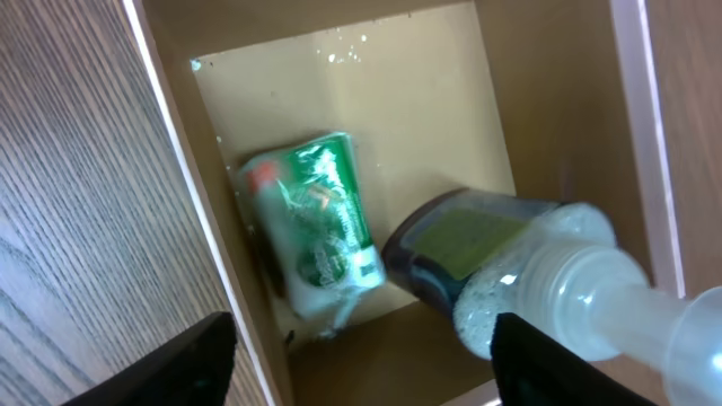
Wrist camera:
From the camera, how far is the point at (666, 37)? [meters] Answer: Around 0.286 m
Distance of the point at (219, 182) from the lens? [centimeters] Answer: Around 15.9 cm
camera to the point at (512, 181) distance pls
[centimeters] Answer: Around 25.9 cm
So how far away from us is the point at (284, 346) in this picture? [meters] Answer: Around 0.223 m
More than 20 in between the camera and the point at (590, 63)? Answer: No
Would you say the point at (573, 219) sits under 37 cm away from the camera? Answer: Yes
